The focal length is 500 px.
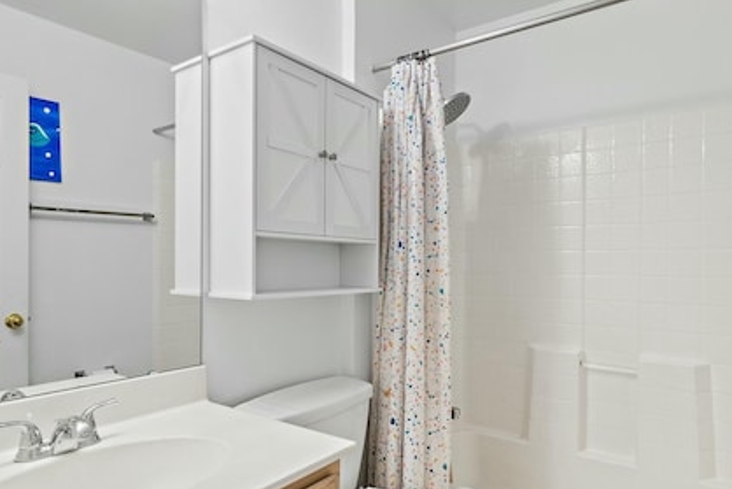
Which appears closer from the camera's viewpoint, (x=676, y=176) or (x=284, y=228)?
(x=284, y=228)

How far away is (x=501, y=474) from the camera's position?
7.41 feet

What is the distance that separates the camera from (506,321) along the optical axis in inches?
93.8

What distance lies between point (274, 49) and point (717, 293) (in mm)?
1844

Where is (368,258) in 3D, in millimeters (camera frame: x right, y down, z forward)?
(15, 56, 1809)

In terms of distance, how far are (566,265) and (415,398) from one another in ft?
3.26

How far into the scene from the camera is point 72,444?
3.46 ft

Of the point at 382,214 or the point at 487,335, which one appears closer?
the point at 382,214

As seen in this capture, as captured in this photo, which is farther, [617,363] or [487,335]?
[487,335]

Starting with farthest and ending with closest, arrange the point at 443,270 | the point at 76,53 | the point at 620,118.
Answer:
the point at 620,118 > the point at 443,270 > the point at 76,53

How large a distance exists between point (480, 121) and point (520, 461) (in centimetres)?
169

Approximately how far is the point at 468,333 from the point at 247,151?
1.57 metres

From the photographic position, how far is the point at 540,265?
2302mm

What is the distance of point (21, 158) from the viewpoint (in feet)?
3.77

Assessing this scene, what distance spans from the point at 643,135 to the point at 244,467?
200 centimetres

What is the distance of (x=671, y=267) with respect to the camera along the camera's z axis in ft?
6.49

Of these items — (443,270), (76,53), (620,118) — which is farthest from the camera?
(620,118)

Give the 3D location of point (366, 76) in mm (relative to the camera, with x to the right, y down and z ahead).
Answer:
(11, -659, 2015)

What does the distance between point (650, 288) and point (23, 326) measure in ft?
7.04

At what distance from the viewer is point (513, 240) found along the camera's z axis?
2.39m

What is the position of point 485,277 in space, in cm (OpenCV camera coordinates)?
(61, 17, 247)

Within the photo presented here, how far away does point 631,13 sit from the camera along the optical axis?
7.12 ft

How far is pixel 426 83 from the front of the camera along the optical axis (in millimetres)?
1894
